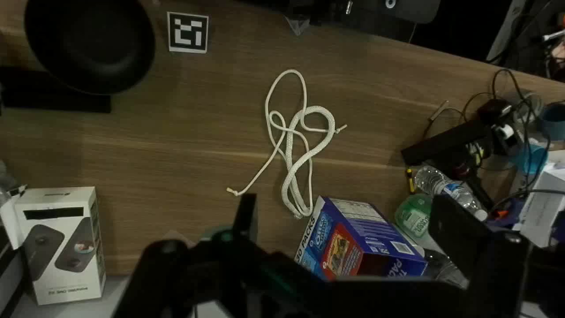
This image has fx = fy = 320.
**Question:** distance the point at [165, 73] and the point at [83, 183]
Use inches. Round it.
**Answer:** 11 in

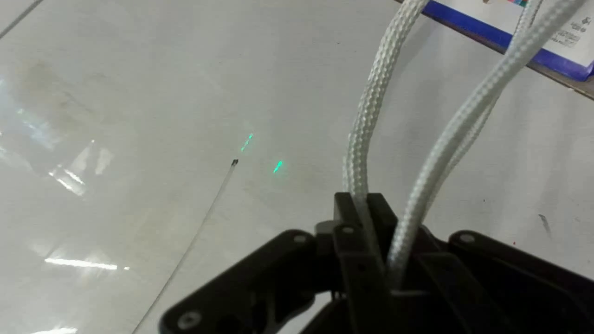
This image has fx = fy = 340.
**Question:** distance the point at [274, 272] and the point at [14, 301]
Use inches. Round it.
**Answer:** 10 in

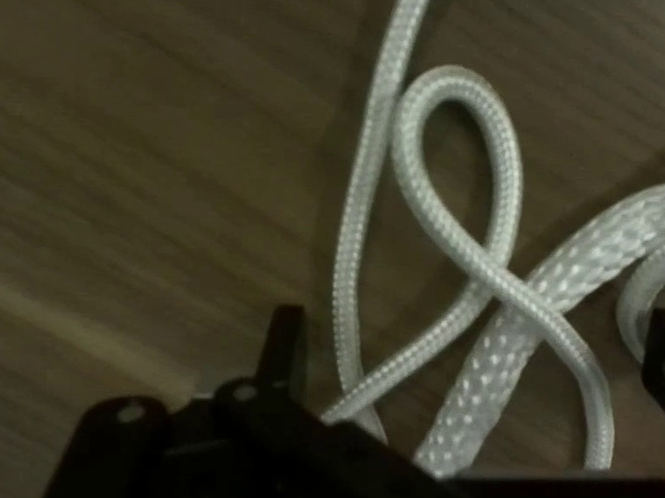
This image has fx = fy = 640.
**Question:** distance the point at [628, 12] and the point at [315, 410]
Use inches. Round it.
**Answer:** 5 in

